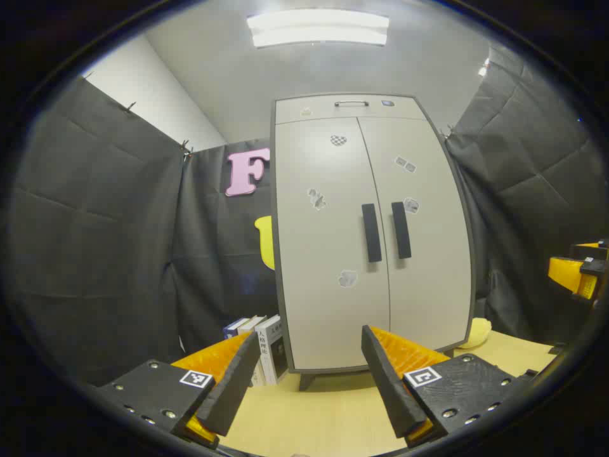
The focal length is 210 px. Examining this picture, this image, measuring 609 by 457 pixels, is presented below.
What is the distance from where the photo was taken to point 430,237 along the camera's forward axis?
44.9 cm

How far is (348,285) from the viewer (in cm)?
46.1

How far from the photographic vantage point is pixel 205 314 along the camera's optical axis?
0.976 m

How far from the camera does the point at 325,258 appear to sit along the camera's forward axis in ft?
1.577

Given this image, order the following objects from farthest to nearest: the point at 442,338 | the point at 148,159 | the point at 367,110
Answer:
the point at 148,159
the point at 367,110
the point at 442,338

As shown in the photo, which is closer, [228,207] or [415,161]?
[415,161]

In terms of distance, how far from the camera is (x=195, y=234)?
1035 millimetres

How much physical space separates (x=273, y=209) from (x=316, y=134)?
29.6 centimetres

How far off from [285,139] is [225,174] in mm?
742

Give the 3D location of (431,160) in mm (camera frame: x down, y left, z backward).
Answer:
(-234, -377, -488)

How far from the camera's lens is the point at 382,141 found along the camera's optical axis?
52.2 cm

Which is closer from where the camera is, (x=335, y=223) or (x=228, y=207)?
(x=335, y=223)

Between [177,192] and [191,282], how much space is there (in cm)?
62.4

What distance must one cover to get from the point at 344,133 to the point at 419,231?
386 millimetres

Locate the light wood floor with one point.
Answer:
(310,418)

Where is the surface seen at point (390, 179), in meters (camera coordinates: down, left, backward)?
(-0.151, -0.229, -0.495)

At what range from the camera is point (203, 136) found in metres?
2.100

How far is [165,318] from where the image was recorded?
30.60 inches
